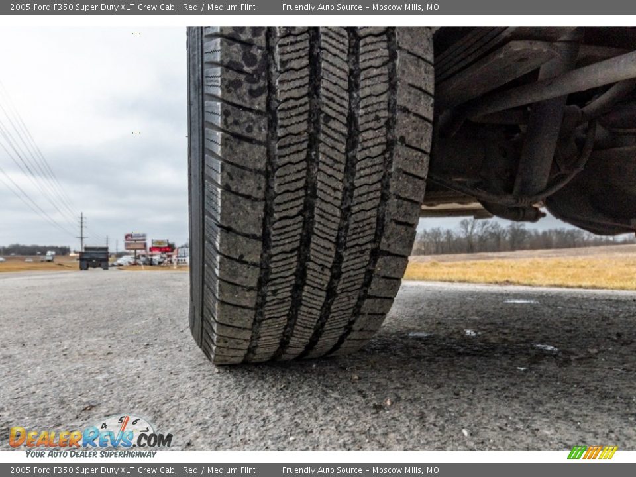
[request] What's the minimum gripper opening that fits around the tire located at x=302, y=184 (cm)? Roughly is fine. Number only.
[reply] 25
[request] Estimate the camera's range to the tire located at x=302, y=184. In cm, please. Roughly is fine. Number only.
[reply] 56
